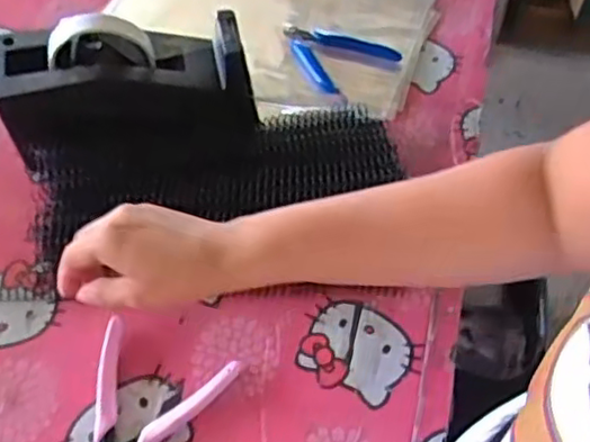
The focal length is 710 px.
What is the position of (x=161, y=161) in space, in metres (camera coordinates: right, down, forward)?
(-0.110, -0.049, 0.598)

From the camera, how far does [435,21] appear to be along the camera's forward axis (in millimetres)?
747

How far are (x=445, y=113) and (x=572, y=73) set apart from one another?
4.604 ft

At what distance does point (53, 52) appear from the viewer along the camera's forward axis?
0.565 m

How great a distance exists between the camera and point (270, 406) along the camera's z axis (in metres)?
0.500

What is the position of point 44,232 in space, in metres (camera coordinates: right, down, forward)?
(-0.192, 0.009, 0.553)

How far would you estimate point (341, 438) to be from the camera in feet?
1.597

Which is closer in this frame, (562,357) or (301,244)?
(562,357)

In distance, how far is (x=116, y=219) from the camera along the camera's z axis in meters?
0.446

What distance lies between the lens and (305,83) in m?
0.683

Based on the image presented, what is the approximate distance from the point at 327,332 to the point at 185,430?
0.413 ft

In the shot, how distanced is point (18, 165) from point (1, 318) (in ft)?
0.464

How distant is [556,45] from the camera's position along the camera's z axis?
1.911 metres

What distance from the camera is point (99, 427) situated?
48.5 cm

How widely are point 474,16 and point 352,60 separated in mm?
146

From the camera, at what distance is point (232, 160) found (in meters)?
0.603

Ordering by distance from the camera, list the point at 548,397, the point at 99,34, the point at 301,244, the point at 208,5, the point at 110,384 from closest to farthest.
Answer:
1. the point at 548,397
2. the point at 301,244
3. the point at 110,384
4. the point at 99,34
5. the point at 208,5

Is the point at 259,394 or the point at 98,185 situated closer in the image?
the point at 259,394

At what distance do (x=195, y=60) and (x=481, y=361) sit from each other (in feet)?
2.557

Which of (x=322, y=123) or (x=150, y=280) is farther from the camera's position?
(x=322, y=123)

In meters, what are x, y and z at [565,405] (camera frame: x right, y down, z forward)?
(0.097, 0.066, 0.249)

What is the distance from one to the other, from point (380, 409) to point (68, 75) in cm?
34.7

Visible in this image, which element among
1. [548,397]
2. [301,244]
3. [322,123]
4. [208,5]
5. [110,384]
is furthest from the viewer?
[208,5]
